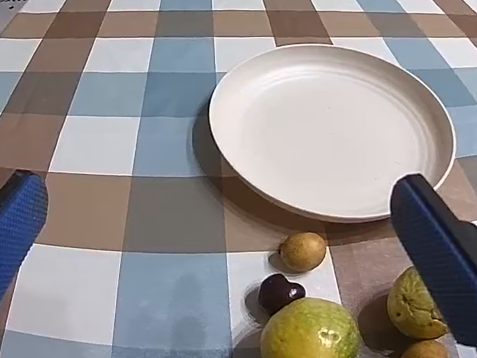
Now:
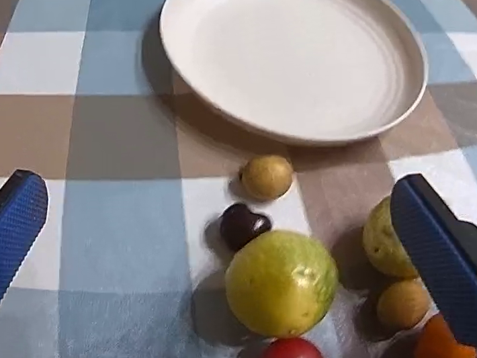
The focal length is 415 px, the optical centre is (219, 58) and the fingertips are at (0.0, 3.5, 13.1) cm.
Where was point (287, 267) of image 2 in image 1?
[313, 329]
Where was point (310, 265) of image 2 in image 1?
[333, 327]
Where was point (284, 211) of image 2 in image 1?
[317, 282]
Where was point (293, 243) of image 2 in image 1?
[321, 308]
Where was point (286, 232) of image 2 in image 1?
[316, 299]
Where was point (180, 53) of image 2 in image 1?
[227, 139]
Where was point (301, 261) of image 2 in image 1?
[326, 324]
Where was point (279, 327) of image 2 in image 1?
out of view
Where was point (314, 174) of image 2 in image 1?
[347, 248]
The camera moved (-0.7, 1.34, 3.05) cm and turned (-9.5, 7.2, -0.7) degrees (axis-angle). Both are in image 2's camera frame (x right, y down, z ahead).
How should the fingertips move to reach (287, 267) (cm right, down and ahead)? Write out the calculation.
Match in image 1: (313, 329)
Lens distortion: too large to triangulate
Estimated depth ≈ 16.2 cm
Right of the camera ≈ 2.9 cm
Down from the camera ≈ 9.1 cm
From the fingertips = (right, down, depth) - fingertips = (2.9, 9.1, 16.2) - (0.0, 3.5, 13.1) = (2.9, 5.6, 3.1) cm
Between the fingers? no
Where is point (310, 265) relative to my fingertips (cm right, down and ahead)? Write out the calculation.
Match in image 1: (333, 327)
Lens distortion: too large to triangulate
Estimated depth ≈ 16.4 cm
Right of the camera ≈ 4.0 cm
Down from the camera ≈ 9.2 cm
From the fingertips = (right, down, depth) - fingertips = (4.0, 9.2, 16.4) - (0.0, 3.5, 13.1) = (4.0, 5.7, 3.3) cm
Between the fingers? no
